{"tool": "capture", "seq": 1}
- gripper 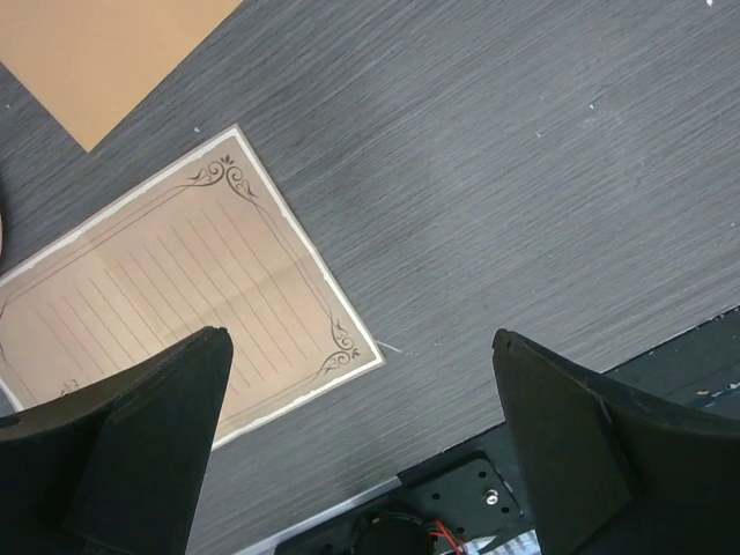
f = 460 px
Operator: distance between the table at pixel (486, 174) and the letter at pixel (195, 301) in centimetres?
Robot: 21 cm
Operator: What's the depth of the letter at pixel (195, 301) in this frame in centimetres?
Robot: 31 cm
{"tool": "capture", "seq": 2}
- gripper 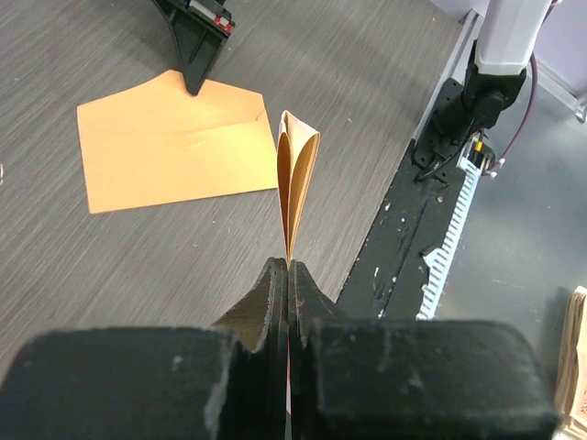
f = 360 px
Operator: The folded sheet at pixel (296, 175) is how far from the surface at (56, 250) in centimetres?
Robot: 33 cm
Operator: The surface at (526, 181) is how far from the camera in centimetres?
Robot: 60 cm
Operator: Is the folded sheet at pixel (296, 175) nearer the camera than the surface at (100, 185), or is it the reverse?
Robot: The folded sheet at pixel (296, 175)
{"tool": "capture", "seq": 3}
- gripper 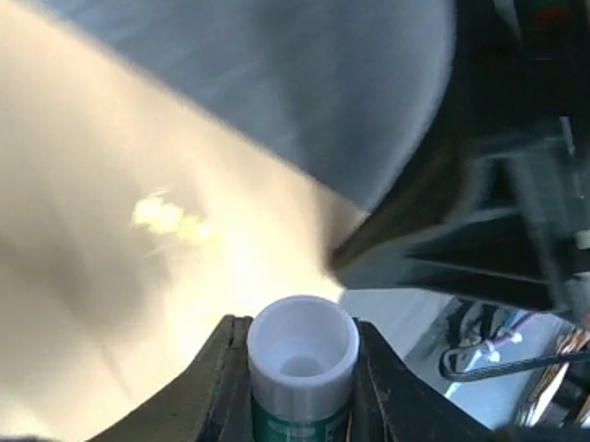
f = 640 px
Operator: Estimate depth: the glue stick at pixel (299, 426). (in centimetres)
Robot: 12 cm
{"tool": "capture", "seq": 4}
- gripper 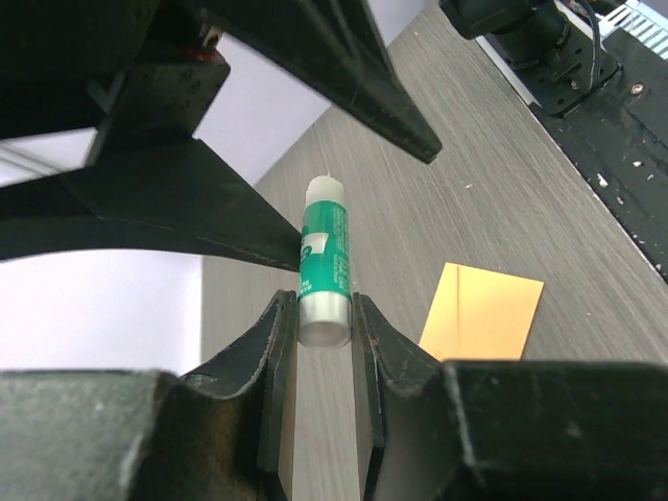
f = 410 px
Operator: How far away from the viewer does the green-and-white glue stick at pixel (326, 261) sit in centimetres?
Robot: 15 cm
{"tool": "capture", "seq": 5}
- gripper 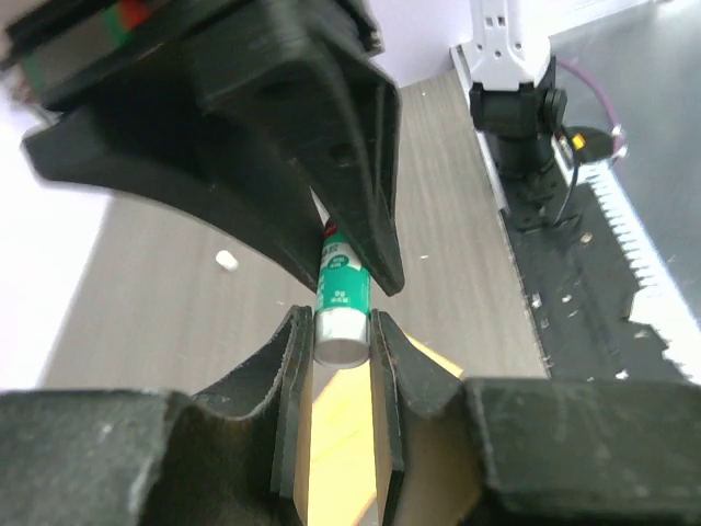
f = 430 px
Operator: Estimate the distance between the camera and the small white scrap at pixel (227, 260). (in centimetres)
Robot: 62 cm
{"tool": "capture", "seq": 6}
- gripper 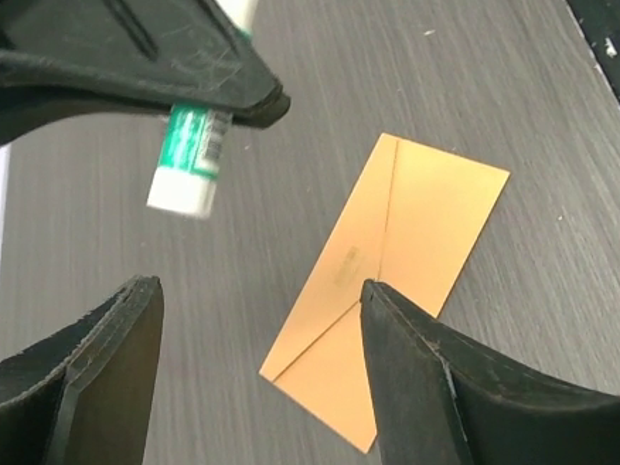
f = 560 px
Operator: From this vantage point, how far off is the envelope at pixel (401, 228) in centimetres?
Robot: 42 cm
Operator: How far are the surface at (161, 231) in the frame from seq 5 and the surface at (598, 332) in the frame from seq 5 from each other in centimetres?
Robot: 67 cm
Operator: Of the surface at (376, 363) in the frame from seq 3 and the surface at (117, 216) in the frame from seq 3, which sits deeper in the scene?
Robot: The surface at (117, 216) in the frame from seq 3
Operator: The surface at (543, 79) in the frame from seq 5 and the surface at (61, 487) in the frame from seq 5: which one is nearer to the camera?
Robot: The surface at (61, 487) in the frame from seq 5
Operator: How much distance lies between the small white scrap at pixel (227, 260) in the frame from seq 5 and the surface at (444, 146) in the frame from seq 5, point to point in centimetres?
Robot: 35 cm
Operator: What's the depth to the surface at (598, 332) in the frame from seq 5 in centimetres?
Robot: 40 cm
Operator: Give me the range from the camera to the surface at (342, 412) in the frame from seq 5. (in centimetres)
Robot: 45 cm
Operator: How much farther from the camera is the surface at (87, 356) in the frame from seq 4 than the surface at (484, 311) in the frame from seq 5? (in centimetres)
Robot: 24 cm
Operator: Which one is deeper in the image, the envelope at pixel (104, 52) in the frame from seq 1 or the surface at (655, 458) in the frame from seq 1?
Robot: The envelope at pixel (104, 52) in the frame from seq 1
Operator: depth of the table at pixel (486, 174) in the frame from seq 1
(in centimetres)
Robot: 28 cm
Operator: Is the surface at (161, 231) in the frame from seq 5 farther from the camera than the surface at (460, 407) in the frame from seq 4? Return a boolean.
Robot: True
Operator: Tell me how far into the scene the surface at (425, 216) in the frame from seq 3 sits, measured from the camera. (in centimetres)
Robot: 18 cm
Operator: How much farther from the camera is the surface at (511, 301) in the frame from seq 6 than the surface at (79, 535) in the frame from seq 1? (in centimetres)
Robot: 30 cm
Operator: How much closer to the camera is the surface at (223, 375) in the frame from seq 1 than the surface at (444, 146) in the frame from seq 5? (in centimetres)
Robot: 47 cm
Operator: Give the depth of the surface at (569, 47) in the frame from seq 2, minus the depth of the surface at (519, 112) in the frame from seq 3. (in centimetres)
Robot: 54 cm
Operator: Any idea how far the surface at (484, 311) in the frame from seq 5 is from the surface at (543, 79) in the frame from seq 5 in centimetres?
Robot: 23 cm
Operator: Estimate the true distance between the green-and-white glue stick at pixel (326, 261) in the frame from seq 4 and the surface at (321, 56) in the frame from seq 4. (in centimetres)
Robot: 7 cm
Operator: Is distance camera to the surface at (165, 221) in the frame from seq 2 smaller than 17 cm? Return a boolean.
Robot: False
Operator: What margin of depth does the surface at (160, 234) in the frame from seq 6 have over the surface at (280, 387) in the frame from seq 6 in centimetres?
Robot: 13 cm
